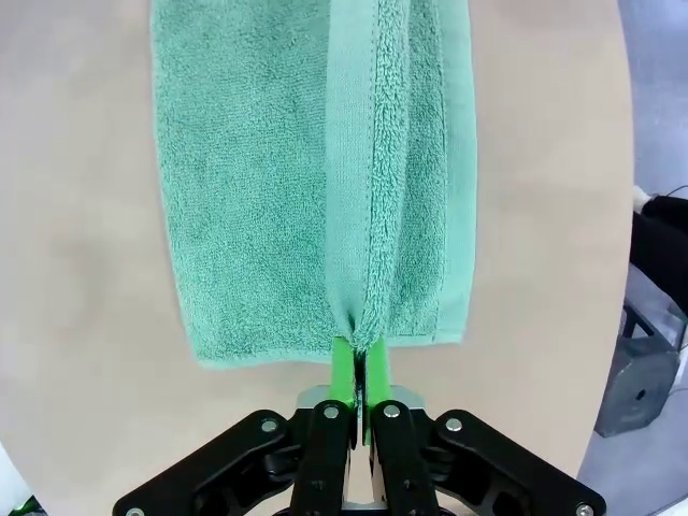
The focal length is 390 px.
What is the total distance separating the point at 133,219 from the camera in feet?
0.671

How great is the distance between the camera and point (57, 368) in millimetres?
237

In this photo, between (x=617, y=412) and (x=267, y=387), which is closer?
(x=267, y=387)

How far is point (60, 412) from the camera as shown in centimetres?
25.1

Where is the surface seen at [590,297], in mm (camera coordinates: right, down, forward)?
(159, 20, 219)

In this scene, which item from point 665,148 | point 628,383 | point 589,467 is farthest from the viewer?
point 589,467

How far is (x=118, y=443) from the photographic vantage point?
0.257m

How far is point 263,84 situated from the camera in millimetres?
182

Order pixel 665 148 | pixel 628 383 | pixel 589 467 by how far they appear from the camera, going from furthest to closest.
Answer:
pixel 589 467 → pixel 665 148 → pixel 628 383

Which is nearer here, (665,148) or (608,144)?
(608,144)

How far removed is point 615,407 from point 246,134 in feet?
3.498

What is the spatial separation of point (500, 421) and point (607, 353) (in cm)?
9.4

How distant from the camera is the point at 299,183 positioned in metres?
0.197

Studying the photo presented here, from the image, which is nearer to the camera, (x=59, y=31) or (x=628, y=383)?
(x=59, y=31)

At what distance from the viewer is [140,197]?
0.658ft

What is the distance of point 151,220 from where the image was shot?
0.671 ft

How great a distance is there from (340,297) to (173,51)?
0.162m

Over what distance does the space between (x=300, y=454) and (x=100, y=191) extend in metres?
0.195

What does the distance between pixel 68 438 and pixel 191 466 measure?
0.293 m

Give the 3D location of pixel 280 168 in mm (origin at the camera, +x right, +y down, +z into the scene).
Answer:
(-34, -51, 195)

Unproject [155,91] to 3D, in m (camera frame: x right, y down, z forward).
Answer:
(-0.106, -0.097, 0.183)

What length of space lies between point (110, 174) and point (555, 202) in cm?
26.1

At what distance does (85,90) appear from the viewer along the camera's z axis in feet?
0.593
